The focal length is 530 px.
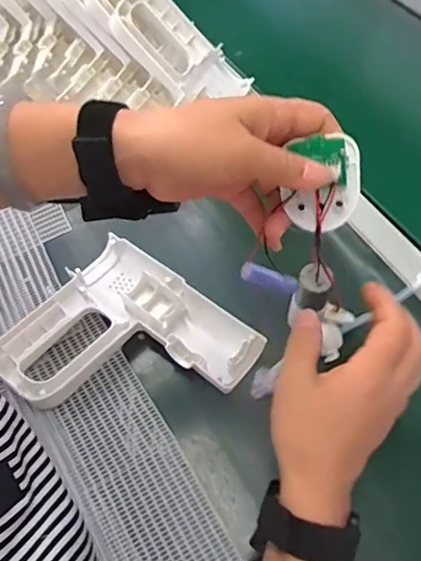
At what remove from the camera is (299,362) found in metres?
0.332

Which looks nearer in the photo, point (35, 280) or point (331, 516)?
point (331, 516)

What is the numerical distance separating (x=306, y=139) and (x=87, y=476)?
335 millimetres

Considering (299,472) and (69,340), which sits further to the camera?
(69,340)

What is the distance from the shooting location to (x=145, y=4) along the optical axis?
25.79 inches

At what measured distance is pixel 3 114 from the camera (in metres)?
0.318

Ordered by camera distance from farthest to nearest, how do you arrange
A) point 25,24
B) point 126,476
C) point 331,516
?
point 25,24
point 126,476
point 331,516

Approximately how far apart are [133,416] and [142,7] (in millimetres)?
482

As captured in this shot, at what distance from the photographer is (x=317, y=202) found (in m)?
0.334

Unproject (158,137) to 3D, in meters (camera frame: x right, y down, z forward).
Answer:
(-0.028, -0.078, 0.294)

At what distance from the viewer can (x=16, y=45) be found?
739 millimetres

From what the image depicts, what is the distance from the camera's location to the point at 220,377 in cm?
48.0

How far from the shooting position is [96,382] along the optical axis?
0.507 metres

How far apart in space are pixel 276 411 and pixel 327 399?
3.2 centimetres

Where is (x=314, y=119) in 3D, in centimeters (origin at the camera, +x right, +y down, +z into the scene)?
(6.2, -9.7, 32.3)

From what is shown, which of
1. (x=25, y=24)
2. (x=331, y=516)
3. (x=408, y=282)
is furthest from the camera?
(x=25, y=24)

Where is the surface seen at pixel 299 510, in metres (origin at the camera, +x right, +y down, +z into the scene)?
(0.052, 0.134, 0.306)

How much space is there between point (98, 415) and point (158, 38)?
486 mm

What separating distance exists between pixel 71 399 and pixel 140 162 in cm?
27.8

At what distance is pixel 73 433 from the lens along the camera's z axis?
0.484 metres

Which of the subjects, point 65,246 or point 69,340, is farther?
point 65,246

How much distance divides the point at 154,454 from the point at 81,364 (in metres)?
0.105

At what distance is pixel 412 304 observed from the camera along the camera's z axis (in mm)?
524
